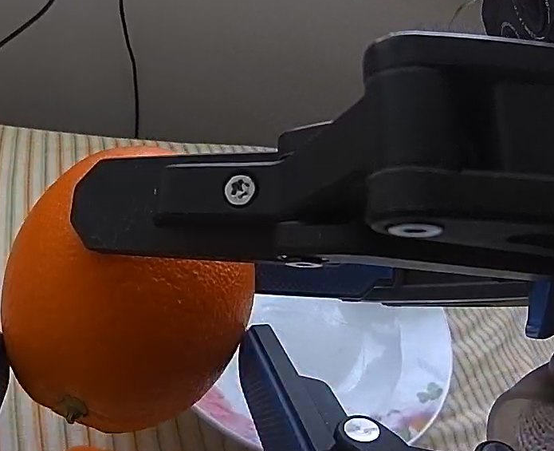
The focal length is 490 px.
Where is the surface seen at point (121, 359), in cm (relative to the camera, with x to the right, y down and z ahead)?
(-3.0, 2.7, 9.1)

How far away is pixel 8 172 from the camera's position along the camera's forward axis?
0.805 ft

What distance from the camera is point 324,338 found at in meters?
0.252

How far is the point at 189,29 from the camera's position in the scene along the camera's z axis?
16.58 inches

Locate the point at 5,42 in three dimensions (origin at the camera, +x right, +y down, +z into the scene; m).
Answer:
(-0.224, -0.160, 0.352)

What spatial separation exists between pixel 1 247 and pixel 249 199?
187 millimetres

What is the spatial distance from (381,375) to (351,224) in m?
0.190

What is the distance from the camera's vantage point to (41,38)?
366mm

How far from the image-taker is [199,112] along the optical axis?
0.490 metres

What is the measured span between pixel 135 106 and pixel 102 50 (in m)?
0.072

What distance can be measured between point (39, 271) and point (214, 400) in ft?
0.341

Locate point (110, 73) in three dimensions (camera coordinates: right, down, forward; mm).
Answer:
(-150, -143, 420)

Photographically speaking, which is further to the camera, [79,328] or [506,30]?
[506,30]

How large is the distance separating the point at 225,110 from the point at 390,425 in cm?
37.8

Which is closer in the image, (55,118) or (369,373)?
(369,373)

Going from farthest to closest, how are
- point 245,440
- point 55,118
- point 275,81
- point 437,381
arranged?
point 275,81, point 55,118, point 437,381, point 245,440

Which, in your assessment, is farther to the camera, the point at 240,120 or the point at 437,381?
the point at 240,120

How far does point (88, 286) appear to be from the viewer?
0.088m

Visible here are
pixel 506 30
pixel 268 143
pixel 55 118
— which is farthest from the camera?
pixel 268 143

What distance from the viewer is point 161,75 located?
17.47 inches

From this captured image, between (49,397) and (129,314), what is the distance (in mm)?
29

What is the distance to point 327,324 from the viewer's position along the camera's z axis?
10.20 inches

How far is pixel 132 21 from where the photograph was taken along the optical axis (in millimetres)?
393
